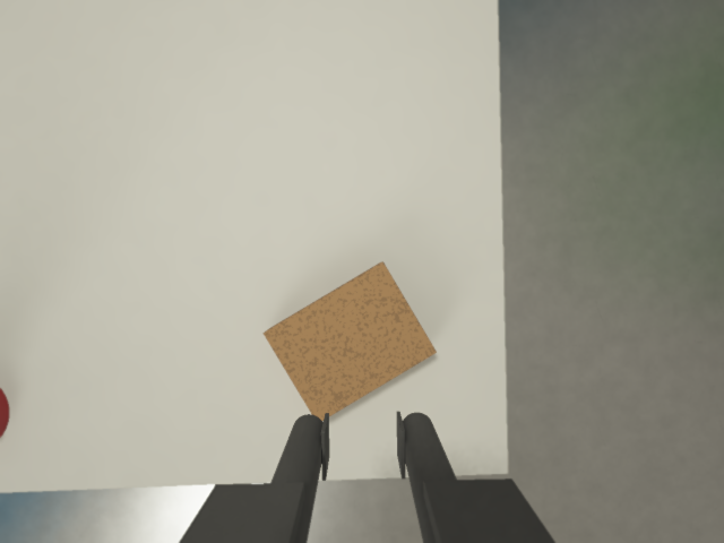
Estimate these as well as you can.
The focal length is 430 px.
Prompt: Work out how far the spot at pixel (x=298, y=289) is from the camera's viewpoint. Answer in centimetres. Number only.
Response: 49.5

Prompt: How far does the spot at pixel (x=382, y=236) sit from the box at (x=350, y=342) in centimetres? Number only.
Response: 12.6

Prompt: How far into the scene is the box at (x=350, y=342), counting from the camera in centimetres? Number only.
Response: 46.0

